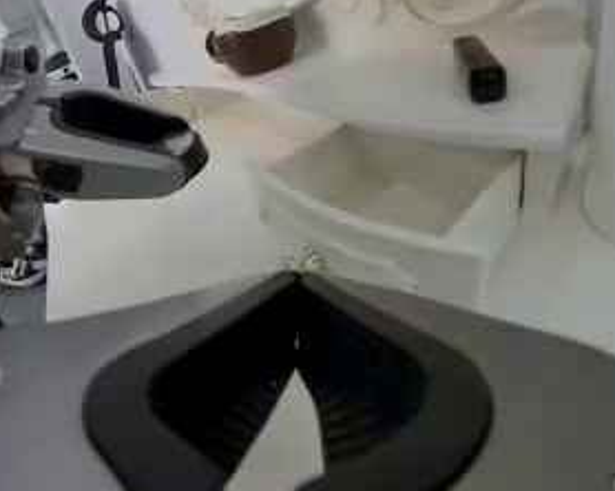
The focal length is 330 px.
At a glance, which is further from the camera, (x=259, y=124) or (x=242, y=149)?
(x=259, y=124)

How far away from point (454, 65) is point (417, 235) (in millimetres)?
154

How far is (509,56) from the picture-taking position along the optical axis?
0.188m

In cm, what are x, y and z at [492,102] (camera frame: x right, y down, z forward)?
(10.3, -7.0, 15.7)

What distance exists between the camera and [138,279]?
0.291m

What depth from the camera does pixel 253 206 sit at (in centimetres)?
32.0

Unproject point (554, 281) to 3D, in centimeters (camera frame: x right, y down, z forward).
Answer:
(13.9, 3.0, 17.7)

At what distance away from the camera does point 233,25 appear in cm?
31.3

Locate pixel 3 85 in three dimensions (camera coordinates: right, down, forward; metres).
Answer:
(-0.171, -0.072, 0.131)

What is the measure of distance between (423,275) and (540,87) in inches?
4.96

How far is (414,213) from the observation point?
9.66 inches

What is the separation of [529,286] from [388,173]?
0.448ft

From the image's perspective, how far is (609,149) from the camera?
0.145 meters

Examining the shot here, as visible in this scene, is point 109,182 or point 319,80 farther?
point 319,80

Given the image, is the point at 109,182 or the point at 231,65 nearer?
the point at 109,182

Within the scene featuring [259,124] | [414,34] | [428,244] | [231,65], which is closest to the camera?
[428,244]

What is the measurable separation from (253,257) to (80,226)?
27.6cm

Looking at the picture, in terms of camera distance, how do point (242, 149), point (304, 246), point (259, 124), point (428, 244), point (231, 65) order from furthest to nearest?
point (259, 124) → point (242, 149) → point (231, 65) → point (304, 246) → point (428, 244)

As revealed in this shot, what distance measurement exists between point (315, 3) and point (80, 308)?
0.406 m

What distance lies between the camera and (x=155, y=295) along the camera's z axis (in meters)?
0.270

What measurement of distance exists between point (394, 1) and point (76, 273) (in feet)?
1.386

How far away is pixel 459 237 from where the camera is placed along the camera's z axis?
0.141 m

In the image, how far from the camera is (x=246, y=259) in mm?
271
